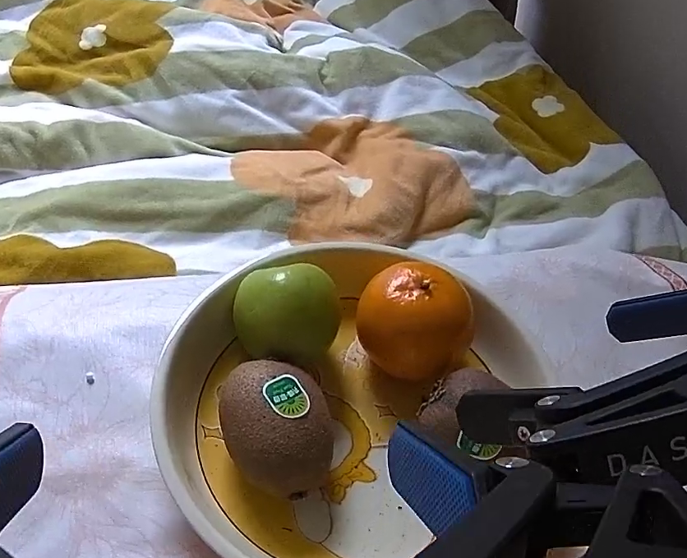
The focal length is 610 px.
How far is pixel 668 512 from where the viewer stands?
8.7 cm

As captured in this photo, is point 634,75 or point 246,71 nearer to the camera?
point 246,71

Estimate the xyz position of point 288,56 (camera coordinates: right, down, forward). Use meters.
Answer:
(-0.069, -0.314, 0.825)

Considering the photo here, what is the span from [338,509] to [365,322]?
93 mm

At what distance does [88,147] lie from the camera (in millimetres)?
709

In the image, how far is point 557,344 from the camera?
0.368 metres

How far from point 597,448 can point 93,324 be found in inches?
10.91

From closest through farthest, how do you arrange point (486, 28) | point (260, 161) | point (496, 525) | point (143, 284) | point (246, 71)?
point (496, 525)
point (143, 284)
point (260, 161)
point (246, 71)
point (486, 28)

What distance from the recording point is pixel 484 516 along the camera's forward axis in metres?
0.086

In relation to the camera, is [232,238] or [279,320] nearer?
[279,320]

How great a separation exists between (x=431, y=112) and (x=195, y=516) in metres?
0.688

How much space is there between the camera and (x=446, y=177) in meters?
0.739

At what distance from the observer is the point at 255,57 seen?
2.635 feet

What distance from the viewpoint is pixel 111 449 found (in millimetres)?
276

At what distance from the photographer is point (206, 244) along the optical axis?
0.627 metres

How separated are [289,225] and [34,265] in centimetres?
27.5

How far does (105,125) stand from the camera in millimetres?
731

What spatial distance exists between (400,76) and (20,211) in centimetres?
54.3

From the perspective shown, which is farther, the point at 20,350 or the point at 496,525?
the point at 20,350

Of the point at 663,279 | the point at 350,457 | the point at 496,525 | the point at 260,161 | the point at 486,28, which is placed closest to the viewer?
the point at 496,525

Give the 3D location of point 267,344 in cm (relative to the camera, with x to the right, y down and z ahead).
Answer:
(-3.6, 3.2, 29.2)

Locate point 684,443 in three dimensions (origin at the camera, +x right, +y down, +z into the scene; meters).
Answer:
(0.085, 0.038, 0.129)

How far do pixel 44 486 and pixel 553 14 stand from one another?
1370mm
